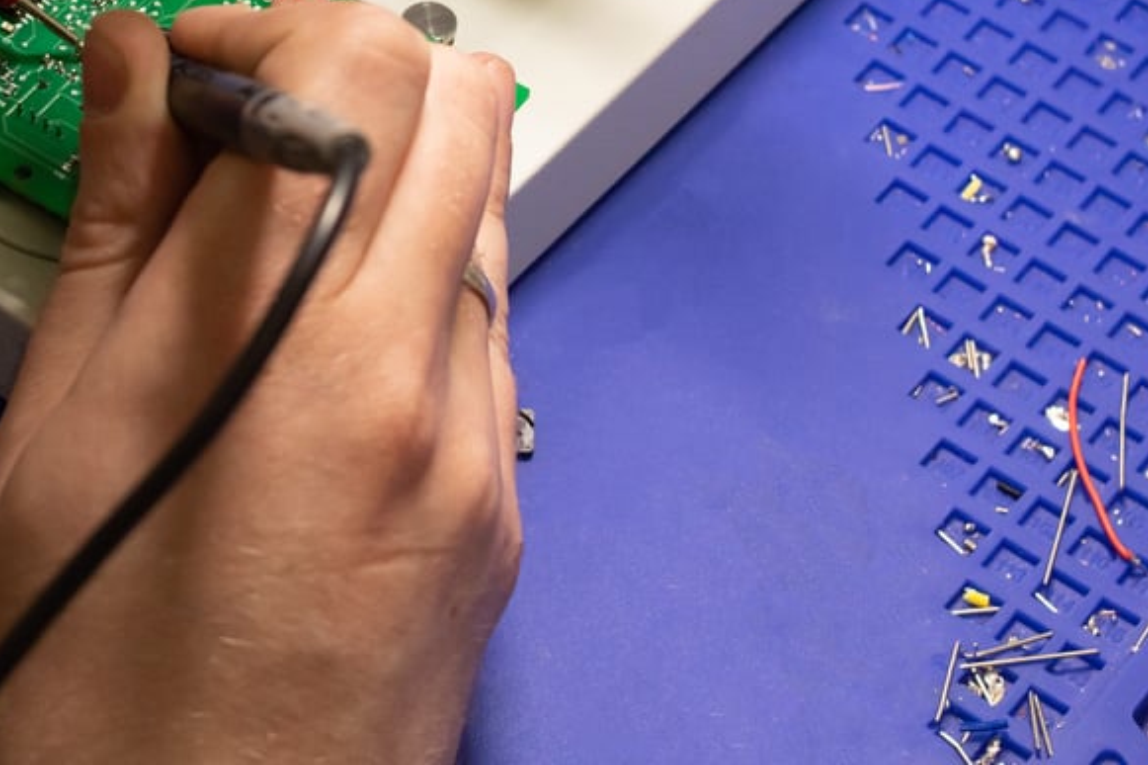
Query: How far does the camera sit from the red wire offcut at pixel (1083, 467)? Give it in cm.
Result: Around 63.2 cm.
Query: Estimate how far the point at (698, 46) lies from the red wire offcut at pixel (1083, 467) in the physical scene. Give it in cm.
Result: Around 11.3 cm.
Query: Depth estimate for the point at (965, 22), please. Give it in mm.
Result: Around 700 mm.
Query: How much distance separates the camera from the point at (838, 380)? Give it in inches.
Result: Around 25.6 in.
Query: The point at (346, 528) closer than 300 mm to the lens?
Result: No.
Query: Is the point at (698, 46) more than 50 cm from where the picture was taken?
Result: Yes.
